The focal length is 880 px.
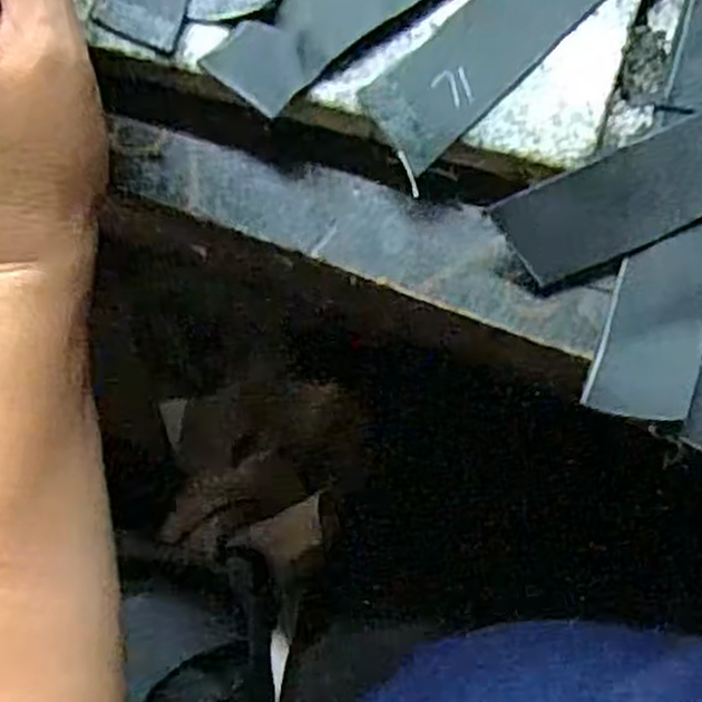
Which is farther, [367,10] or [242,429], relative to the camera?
[242,429]

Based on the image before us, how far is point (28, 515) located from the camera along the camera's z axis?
0.28 metres

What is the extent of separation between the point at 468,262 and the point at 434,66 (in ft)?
0.20

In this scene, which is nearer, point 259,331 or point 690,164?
point 690,164

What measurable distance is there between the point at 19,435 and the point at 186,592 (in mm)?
192

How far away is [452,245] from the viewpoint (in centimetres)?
27.9

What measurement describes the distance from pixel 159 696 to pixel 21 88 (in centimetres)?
26.5

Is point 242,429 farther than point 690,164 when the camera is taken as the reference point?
Yes

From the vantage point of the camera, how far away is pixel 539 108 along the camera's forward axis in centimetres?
26.4

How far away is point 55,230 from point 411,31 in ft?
0.41

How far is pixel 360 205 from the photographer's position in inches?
11.29

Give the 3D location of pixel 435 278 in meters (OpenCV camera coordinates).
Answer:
(0.027, -0.023, 0.278)

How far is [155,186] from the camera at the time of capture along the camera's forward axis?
300mm

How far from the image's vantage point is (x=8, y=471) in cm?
28.0

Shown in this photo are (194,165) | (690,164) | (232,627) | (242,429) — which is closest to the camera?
(690,164)

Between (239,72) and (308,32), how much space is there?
2.5 centimetres

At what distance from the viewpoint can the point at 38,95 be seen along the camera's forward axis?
26.3 cm

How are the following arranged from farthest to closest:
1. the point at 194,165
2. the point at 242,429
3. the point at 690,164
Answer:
the point at 242,429
the point at 194,165
the point at 690,164

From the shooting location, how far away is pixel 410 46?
273 millimetres

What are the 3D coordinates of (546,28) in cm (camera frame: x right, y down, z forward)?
(5.9, -9.8, 26.8)

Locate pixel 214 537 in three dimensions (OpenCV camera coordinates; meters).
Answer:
(-0.081, 0.111, 0.528)

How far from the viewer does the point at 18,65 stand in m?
0.26

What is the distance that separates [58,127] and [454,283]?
0.13 metres
